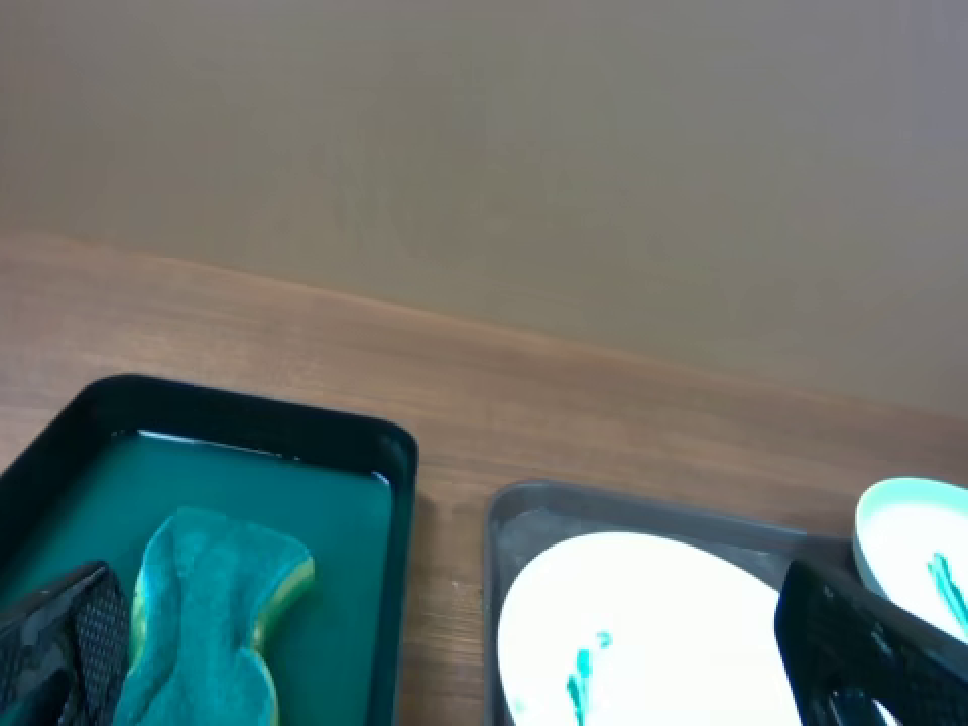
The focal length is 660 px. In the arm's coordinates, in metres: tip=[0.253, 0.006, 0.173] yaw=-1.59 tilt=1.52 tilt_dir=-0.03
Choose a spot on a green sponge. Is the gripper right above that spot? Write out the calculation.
Green sponge: pixel (224, 573)
Spot straight below the gripper: below the image
Gap right in the image ≈ -0.066 m
Gap up in the image ≈ 0.132 m
Image right, in the arm's axes = (cos(yaw), sin(yaw)) = (cos(-1.59), sin(-1.59)) = (-0.019, -1.000)
Image up, in the arm's axes = (-sin(yaw), cos(yaw)) = (1.000, -0.019)
Move = gap right · image right + gap up · image up = -0.066 · (-0.019, -1.000) + 0.132 · (1.000, -0.019) = (0.133, 0.063) m
Target = tip + move = (0.253, 0.006) + (0.133, 0.063) = (0.386, 0.069) m
Length of the move = √(0.133² + 0.063²) = 0.147 m
Lined up (within 0.02 m)? 0.147 ≥ 0.02, so no
